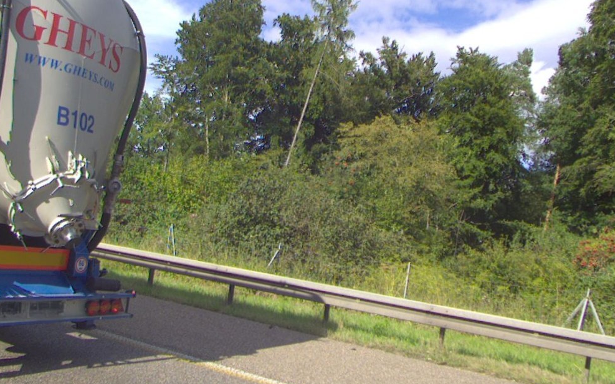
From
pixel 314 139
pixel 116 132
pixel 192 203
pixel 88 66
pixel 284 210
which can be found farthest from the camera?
pixel 314 139

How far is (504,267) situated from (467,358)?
801 centimetres

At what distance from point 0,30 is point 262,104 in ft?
214

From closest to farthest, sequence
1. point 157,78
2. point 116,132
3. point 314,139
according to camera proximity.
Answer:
point 116,132 < point 157,78 < point 314,139

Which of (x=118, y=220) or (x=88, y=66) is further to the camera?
(x=118, y=220)

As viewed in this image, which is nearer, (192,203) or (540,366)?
(540,366)

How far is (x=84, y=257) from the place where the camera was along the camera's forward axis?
5801 mm

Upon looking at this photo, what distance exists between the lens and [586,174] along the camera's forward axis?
56.7 m

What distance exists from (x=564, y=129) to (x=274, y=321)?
170ft

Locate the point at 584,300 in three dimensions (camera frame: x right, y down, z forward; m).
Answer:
(5.84, 2.24, 13.21)

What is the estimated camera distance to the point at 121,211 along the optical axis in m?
5.84

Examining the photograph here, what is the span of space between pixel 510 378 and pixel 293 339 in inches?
117

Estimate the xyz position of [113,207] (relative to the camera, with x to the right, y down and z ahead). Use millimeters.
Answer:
(-1807, 142, 5625)

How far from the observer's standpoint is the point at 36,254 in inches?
212

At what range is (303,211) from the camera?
20.0m

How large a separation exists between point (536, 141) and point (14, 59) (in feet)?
220

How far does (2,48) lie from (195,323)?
5346 mm

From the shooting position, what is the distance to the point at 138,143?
231 inches

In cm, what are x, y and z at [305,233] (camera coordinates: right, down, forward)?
(-9, 139, 2102)

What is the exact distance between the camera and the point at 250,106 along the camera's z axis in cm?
6079

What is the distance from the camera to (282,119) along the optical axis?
63.1 meters

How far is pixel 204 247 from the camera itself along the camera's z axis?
20529 mm

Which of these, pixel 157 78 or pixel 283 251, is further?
pixel 283 251
